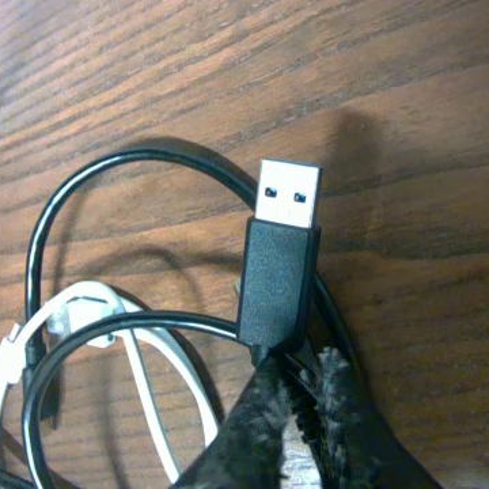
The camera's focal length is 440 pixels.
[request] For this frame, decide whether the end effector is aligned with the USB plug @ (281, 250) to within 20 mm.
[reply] No
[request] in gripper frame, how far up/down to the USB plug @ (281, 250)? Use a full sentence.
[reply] The gripper's vertical error to the USB plug @ (281, 250), expressed in its own frame, is 3.2 cm up.
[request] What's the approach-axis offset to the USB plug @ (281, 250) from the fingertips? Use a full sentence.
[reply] The forward offset of the USB plug @ (281, 250) from the gripper's fingertips along the gripper's pointing direction is 0.9 cm.
